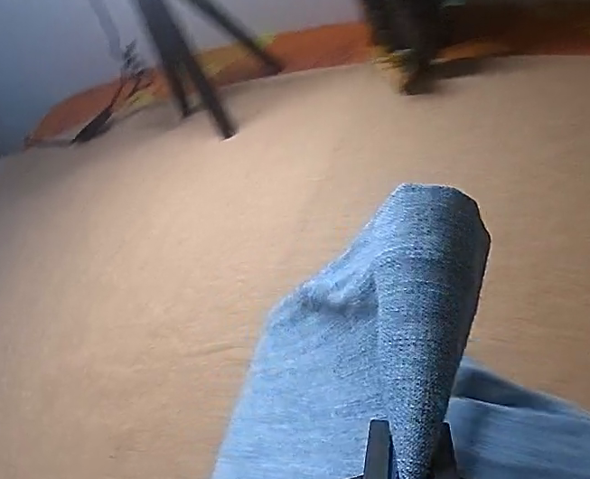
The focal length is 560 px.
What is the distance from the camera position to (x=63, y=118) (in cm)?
74.5

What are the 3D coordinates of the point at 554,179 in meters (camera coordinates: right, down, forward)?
(0.161, -0.040, 0.321)

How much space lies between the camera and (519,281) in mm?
294

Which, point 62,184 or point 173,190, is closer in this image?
point 173,190

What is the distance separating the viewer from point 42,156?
69.6cm

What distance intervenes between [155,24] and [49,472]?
37.7cm

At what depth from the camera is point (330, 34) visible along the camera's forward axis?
53.0 centimetres

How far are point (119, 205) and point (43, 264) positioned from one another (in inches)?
4.29

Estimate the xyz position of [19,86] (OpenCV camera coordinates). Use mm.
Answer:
(-442, -244, 780)

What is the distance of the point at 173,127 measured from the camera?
1.848 feet

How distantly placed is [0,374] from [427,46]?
48.4 centimetres

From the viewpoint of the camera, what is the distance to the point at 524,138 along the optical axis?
34.9 centimetres

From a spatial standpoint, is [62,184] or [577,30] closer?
[577,30]

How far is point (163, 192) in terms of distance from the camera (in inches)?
19.92

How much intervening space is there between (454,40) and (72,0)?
1.494 feet

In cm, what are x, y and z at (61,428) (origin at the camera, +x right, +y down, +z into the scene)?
(-18.8, 14.1, 39.1)

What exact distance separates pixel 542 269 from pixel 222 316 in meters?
0.214

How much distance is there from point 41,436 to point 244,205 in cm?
25.1

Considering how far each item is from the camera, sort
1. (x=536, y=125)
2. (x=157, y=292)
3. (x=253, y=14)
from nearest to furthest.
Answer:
(x=536, y=125) → (x=157, y=292) → (x=253, y=14)

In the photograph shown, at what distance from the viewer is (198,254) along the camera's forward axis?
432 mm

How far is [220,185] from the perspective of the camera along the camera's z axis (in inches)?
18.51

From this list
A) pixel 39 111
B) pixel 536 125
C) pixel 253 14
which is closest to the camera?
pixel 536 125

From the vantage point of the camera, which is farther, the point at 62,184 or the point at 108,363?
the point at 62,184
